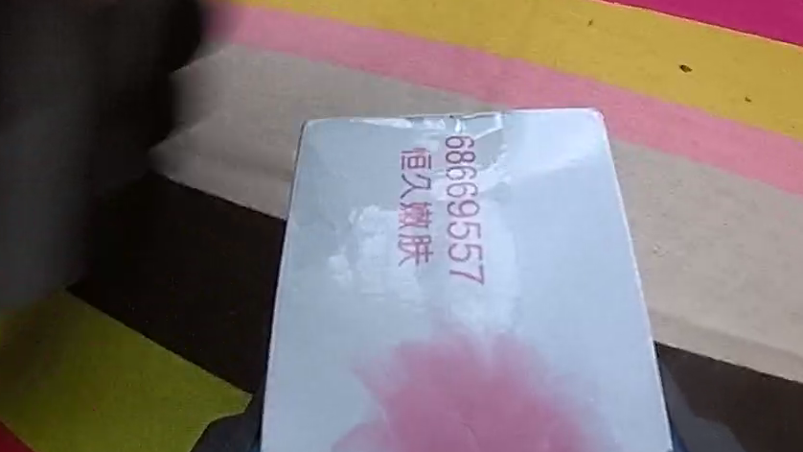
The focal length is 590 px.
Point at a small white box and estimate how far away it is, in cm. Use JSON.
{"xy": [463, 393], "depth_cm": 8.9}
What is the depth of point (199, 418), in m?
0.129
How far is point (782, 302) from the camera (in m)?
0.131
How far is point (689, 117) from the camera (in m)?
0.164
